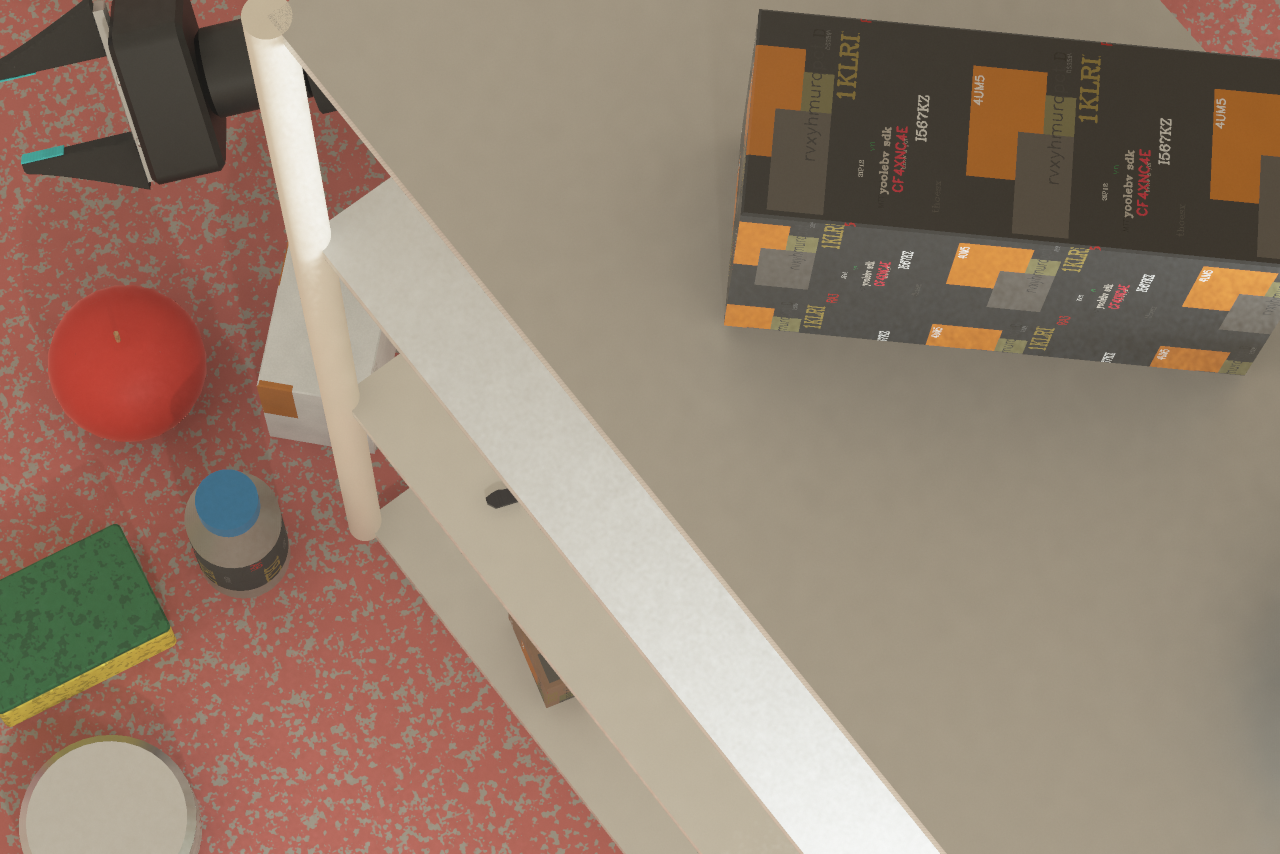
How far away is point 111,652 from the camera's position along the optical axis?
161.1 cm

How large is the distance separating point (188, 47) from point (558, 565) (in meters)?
0.329

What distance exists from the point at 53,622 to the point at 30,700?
3.9 cm

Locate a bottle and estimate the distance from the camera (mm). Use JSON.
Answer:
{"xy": [237, 533], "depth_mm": 1576}

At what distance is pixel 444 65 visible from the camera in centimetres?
108.4

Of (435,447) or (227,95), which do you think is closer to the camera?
(435,447)

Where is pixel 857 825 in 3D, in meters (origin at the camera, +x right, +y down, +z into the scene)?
(0.080, 0.146, 1.215)

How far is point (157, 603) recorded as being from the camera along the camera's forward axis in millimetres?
1619

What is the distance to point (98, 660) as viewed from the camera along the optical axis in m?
1.610

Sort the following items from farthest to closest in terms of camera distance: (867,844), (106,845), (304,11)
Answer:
1. (106,845)
2. (867,844)
3. (304,11)

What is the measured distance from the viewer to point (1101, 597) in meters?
1.035

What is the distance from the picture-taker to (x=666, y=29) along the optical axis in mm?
1090

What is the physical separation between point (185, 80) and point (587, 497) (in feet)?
1.426

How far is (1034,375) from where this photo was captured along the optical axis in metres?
1.057

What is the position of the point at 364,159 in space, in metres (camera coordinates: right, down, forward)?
(-0.144, -0.140, 1.730)

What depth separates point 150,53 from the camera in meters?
1.577

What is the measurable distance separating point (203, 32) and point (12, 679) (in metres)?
0.327
